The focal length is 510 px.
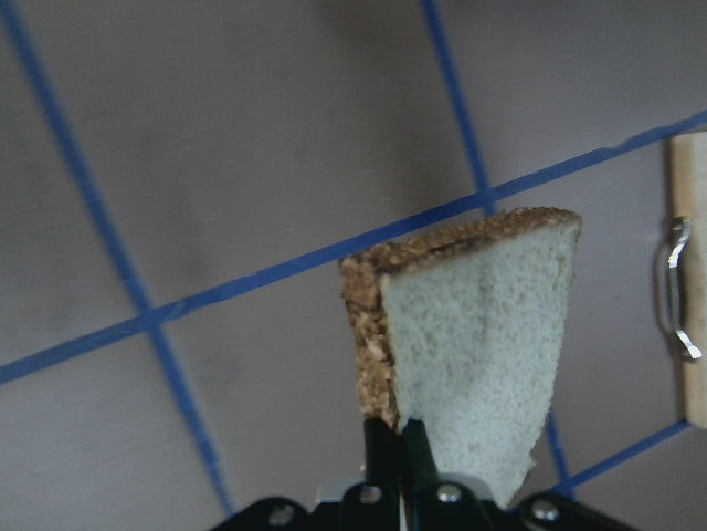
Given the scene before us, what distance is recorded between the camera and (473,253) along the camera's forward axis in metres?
0.159

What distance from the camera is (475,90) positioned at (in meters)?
0.345

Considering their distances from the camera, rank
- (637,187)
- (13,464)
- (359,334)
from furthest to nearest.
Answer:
(637,187) → (13,464) → (359,334)

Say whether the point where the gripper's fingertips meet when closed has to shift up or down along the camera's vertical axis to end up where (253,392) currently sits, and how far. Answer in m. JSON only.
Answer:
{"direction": "down", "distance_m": 0.024}

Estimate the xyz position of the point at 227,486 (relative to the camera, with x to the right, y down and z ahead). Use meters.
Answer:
(-0.084, 0.144, 0.337)

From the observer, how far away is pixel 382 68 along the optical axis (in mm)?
327

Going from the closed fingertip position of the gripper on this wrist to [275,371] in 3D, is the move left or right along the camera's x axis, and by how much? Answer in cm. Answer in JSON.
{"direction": "left", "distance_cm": 6.4}

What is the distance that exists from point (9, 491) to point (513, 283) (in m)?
0.318

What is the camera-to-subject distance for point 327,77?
0.319 m

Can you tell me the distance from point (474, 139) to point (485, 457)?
0.733ft

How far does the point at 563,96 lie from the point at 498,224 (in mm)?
234

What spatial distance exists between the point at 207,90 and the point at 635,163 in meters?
0.310

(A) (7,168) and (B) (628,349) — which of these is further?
(B) (628,349)

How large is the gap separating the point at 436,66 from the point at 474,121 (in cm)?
4.4

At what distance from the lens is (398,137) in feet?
1.101

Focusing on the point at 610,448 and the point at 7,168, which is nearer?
the point at 7,168

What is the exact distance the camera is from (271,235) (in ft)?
1.060

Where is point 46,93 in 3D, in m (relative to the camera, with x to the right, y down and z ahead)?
(-0.170, -0.095, 0.282)

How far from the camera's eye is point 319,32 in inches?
12.38

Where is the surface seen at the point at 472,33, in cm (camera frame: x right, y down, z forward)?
(7.7, -15.3, 33.9)

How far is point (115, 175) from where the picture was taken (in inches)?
11.66

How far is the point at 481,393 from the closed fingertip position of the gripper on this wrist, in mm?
40

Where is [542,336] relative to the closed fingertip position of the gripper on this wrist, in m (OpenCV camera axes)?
(0.057, -0.031, 0.029)

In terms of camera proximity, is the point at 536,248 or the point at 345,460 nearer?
the point at 536,248

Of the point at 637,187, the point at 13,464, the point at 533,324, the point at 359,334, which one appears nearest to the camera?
the point at 359,334

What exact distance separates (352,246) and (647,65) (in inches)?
10.16

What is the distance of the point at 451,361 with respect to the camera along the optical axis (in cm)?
16.6
